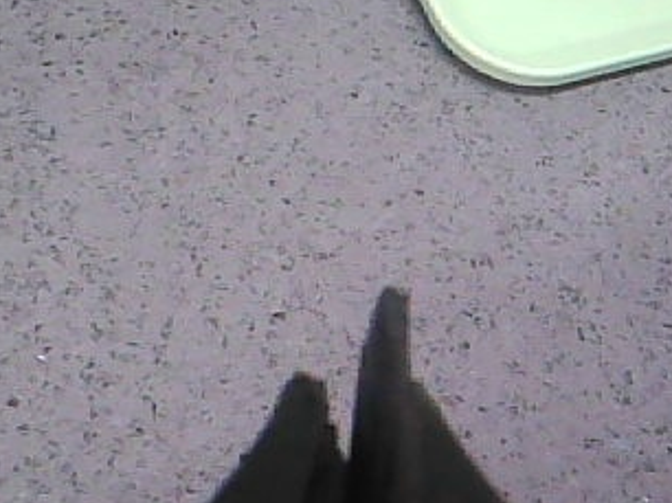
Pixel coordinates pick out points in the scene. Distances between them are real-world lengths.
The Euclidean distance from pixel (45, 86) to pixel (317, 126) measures 8.3 centimeters.
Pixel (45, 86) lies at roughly 32.5 centimeters from the camera.
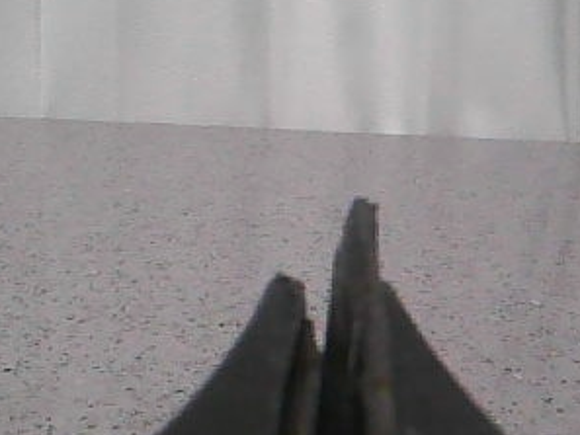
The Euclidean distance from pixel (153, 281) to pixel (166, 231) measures 7.3 centimeters.
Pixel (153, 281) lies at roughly 46.4 centimeters from the camera.
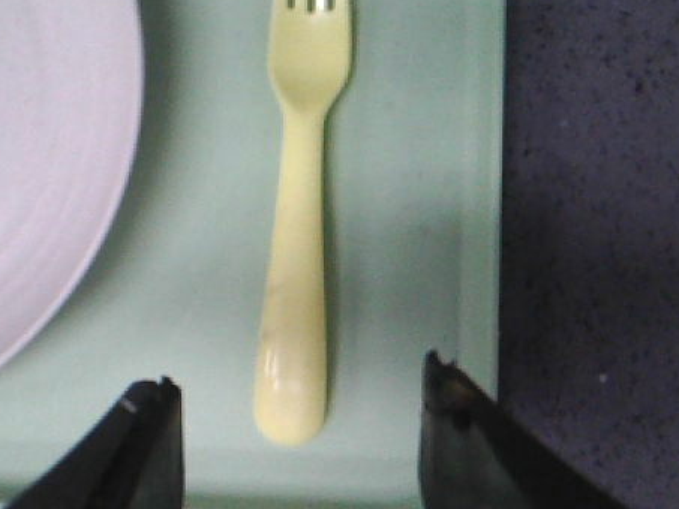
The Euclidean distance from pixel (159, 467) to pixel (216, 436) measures 13.6 centimeters.
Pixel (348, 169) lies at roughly 23.5 centimeters from the camera.
